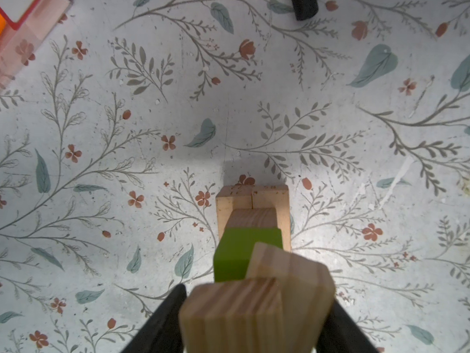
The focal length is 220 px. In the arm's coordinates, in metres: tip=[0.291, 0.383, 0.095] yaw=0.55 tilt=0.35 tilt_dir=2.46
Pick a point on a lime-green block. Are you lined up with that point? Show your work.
Lime-green block: at (234, 256)
Going straight down, the gripper lands at: (260, 223)
Offset right in the picture ≈ -0.006 m
Offset up in the picture ≈ 0.018 m (as if seen from straight overhead; perspective puts the point's pixel below the landing spot)
Picture right, in the arm's axes = (cos(yaw), sin(yaw)) = (cos(0.55), sin(0.55)) = (0.853, 0.523)
Picture up, in the arm's axes = (-sin(yaw), cos(yaw)) = (-0.523, 0.853)
Move = offset right · picture right + offset up · picture up = -0.006 · (0.853, 0.523) + 0.018 · (-0.523, 0.853) = (-0.015, 0.012) m
New position = tip + move = (0.291, 0.383) + (-0.015, 0.012) = (0.276, 0.395) m
Length of the move = √((-0.015)² + 0.012²) = 0.019 m
Lined up (within 0.02 m)? 0.019 < 0.02, so yes
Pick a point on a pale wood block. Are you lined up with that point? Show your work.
Pale wood block: at (304, 277)
Going straight down, the gripper lands at: (260, 223)
Offset right in the picture ≈ 0.020 m
Offset up in the picture ≈ 0.022 m (as if seen from straight overhead; perspective puts the point's pixel below the landing spot)
Picture right, in the arm's axes = (cos(yaw), sin(yaw)) = (cos(0.55), sin(0.55)) = (0.853, 0.523)
Picture up, in the arm's axes = (-sin(yaw), cos(yaw)) = (-0.523, 0.853)
Move = offset right · picture right + offset up · picture up = 0.020 · (0.853, 0.523) + 0.022 · (-0.523, 0.853) = (0.006, 0.029) m
New position = tip + move = (0.291, 0.383) + (0.006, 0.029) = (0.297, 0.412) m
Length of the move = √(0.006² + 0.029²) = 0.030 m
Lined up (within 0.02 m)? 0.030 ≥ 0.02, so no
